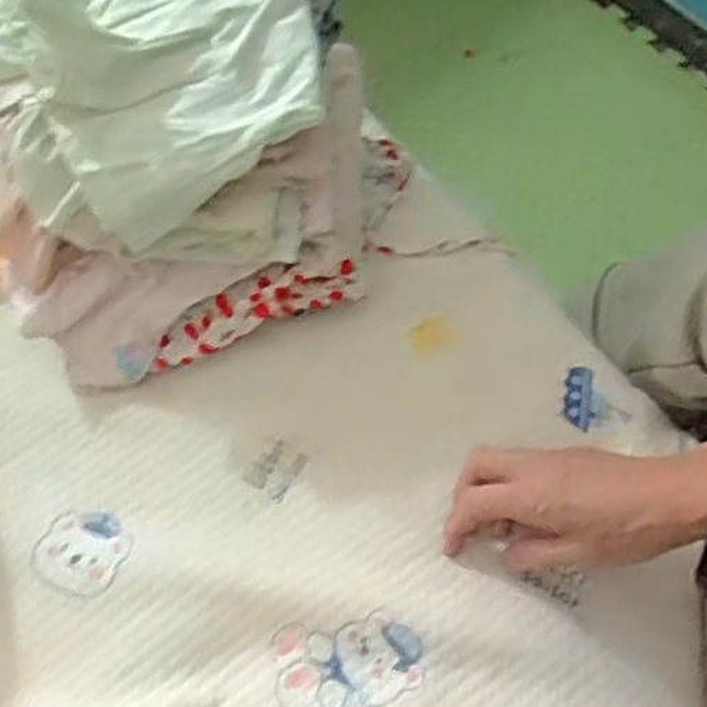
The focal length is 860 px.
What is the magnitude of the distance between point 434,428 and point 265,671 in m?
0.185

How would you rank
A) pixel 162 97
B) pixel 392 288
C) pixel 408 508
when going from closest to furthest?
pixel 162 97 < pixel 408 508 < pixel 392 288

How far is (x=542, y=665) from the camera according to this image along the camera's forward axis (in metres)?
0.508

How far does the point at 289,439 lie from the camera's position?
1.898ft

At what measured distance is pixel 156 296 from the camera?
1.888 ft

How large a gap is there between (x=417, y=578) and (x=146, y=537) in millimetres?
173

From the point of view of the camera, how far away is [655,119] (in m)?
1.281

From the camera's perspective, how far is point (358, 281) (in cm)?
61.6

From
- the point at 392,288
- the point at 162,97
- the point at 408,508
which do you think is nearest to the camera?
the point at 162,97

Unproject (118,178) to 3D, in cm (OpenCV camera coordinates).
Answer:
(-13.5, -10.1, 49.6)

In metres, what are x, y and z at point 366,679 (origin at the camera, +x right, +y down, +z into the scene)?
(0.008, 0.193, 0.515)

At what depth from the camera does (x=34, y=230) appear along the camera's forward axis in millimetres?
538

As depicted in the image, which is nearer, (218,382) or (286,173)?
(286,173)

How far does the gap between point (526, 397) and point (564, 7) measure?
890 mm

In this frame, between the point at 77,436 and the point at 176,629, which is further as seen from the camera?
the point at 77,436

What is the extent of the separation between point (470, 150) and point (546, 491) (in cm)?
103.6

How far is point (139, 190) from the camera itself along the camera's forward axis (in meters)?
0.502

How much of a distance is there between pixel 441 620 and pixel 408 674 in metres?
0.036

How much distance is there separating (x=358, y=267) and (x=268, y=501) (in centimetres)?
17.8

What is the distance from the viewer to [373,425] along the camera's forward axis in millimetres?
581

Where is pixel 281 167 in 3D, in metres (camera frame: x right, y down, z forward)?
(-0.045, -0.116, 0.533)

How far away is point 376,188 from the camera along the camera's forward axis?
676 millimetres
